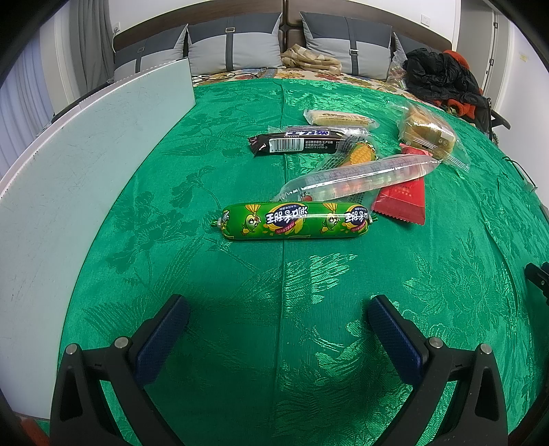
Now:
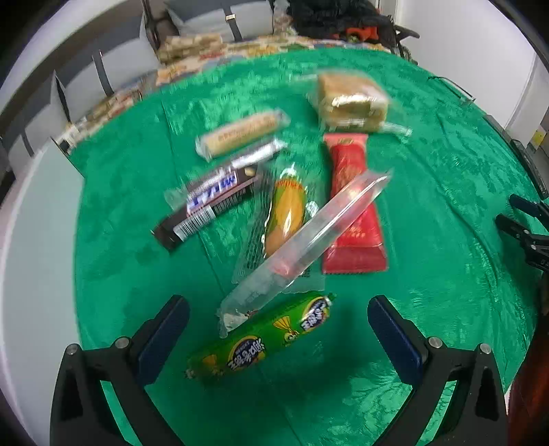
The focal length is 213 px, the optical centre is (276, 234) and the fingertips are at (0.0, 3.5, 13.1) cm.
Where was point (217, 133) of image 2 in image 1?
[323, 111]
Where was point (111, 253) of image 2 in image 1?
[200, 145]
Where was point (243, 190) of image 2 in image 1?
[330, 141]
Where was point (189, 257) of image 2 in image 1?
[270, 162]
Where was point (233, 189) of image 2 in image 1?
[325, 137]
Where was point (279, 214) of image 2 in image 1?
[352, 156]
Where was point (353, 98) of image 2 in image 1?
[429, 125]
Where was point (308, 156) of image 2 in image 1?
[384, 151]
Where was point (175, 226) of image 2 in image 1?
[271, 138]
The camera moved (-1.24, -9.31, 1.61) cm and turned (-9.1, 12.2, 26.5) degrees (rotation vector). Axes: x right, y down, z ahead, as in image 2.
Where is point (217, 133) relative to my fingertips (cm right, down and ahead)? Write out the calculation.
Match in image 1: (323, 111)
Lens distortion: too large to triangulate
Depth: about 19.7 cm
Right of the camera: about -6.2 cm
Down from the camera: about -10.5 cm
From the fingertips = (right, down, depth) - fingertips = (-6.2, -10.5, 19.7) - (0.0, 3.5, 13.1) = (-6.2, -14.0, 6.6) cm
Would the fingertips close on that exact spot? no
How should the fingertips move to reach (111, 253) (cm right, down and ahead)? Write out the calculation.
Match in image 1: (200, 145)
Lens distortion: too large to triangulate
Depth: about 16.1 cm
Right of the camera: about -16.2 cm
Down from the camera: about 1.8 cm
From the fingertips = (right, down, depth) - fingertips = (-16.2, 1.8, 16.1) - (0.0, 3.5, 13.1) = (-16.2, -1.7, 3.0) cm
Would the fingertips close on that exact spot? no
